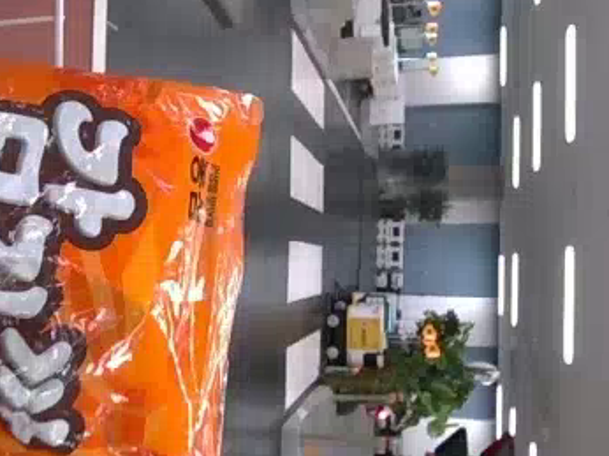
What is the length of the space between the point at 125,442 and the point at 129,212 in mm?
79

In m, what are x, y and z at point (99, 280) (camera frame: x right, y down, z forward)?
(-0.067, 0.017, 0.220)

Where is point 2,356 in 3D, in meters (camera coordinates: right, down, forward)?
(-0.095, 0.041, 0.210)

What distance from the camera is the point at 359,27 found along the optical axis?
7.076 m

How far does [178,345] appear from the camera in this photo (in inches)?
9.39

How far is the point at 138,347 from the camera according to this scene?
228 mm

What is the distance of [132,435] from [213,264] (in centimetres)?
6.7

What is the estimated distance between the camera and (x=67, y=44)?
2.247 meters

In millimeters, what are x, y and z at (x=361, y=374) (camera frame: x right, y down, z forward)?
(560, 1472, 7052)

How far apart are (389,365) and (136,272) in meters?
7.070

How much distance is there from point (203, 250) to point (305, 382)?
20.024ft

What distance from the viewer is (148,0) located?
2.895 metres

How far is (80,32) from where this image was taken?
232.6cm

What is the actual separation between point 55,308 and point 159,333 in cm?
3.6

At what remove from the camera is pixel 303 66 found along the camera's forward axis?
5915mm

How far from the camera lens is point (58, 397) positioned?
0.716 feet

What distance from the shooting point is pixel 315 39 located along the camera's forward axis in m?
6.168

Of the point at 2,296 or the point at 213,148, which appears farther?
the point at 213,148

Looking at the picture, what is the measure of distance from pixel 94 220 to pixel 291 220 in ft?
17.604

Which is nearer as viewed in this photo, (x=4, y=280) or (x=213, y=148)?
(x=4, y=280)
